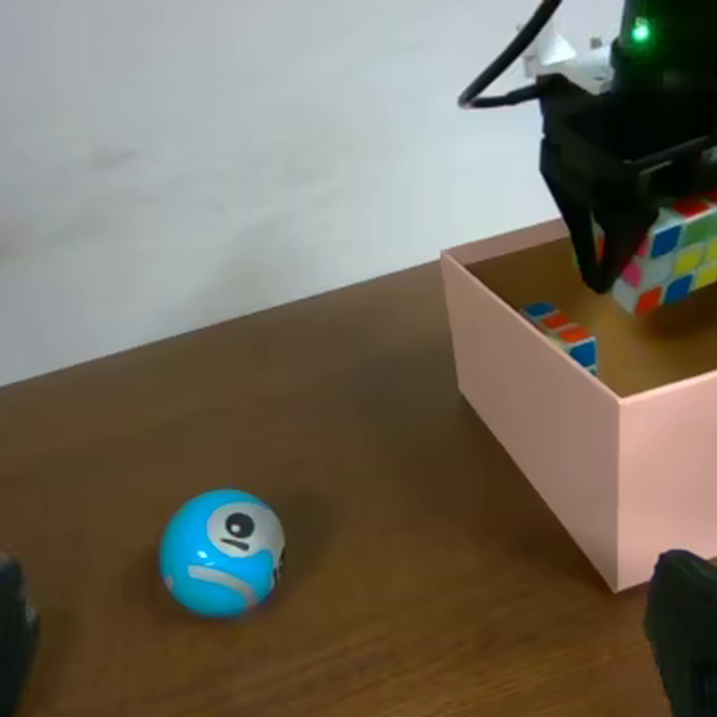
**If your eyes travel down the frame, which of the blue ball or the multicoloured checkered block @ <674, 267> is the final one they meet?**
the blue ball

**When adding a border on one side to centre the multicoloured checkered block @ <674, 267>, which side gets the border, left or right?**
right

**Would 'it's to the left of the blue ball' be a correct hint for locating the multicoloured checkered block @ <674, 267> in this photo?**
no

